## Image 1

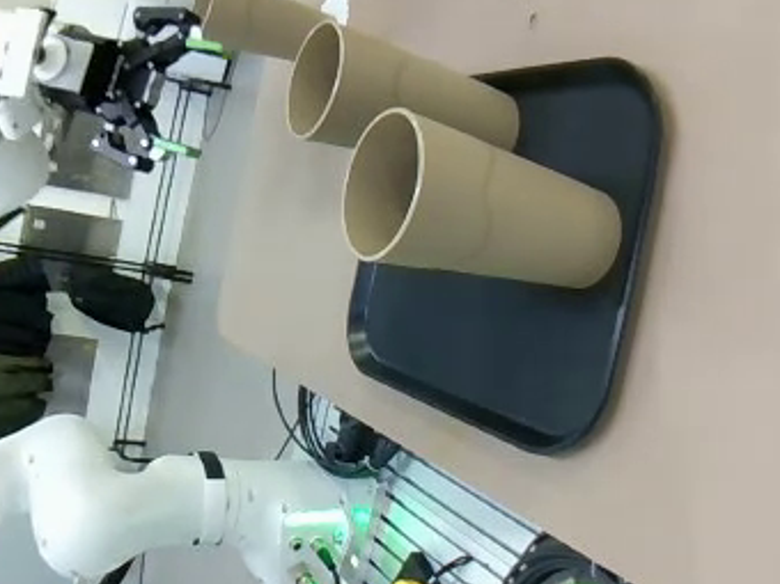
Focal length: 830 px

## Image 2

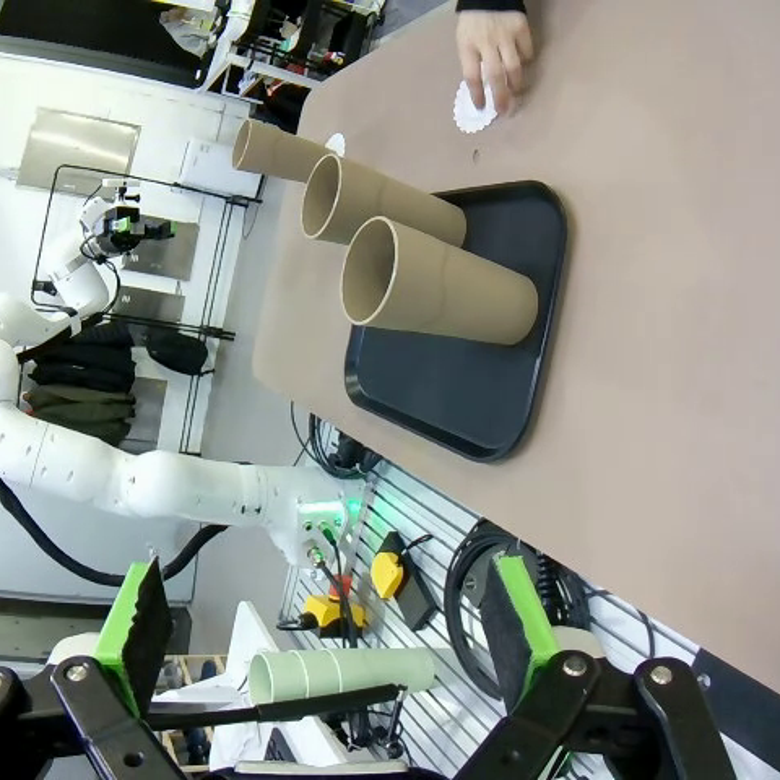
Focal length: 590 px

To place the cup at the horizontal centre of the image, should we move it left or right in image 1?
right

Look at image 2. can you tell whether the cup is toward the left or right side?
left

